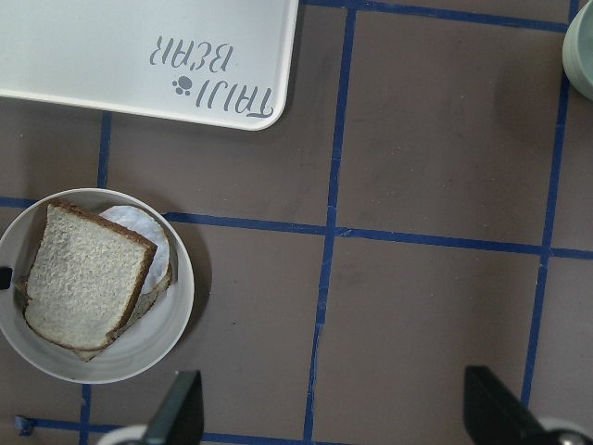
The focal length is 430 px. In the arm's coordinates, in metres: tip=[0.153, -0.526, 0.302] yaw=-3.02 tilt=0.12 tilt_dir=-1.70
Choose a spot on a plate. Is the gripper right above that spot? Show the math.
Plate: pixel (153, 336)
Going straight down, the gripper lands at: (302, 276)
Error right in the image ~ -0.160 m
Error up in the image ~ -0.057 m
Image right, in the arm's axes = (cos(yaw), sin(yaw)) = (cos(-3.02), sin(-3.02)) = (-0.993, -0.121)
Image up, in the arm's axes = (-sin(yaw), cos(yaw)) = (0.121, -0.993)
Move = error right * image right + error up * image up = -0.160 * (-0.993, -0.121) + (-0.057) * (0.121, -0.993) = (0.152, 0.076) m
Target = tip + move = (0.153, -0.526) + (0.152, 0.076) = (0.305, -0.450) m
Distance to move = sqrt(0.152**2 + 0.076**2) = 0.170 m
Lined up (within 0.02 m)? 0.170 >= 0.02, so no
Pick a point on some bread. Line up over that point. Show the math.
Bread: pixel (91, 264)
Going straight down, the gripper lands at: (302, 276)
Error right in the image ~ -0.207 m
Error up in the image ~ 0.023 m
Image right, in the arm's axes = (cos(yaw), sin(yaw)) = (cos(-3.02), sin(-3.02)) = (-0.993, -0.121)
Image up, in the arm's axes = (-sin(yaw), cos(yaw)) = (0.121, -0.993)
Move = error right * image right + error up * image up = -0.207 * (-0.993, -0.121) + 0.023 * (0.121, -0.993) = (0.208, 0.002) m
Target = tip + move = (0.153, -0.526) + (0.208, 0.002) = (0.361, -0.524) m
Distance to move = sqrt(0.208**2 + 0.002**2) = 0.208 m
Lined up to begin with (within 0.02 m)? 0.208 >= 0.02, so no
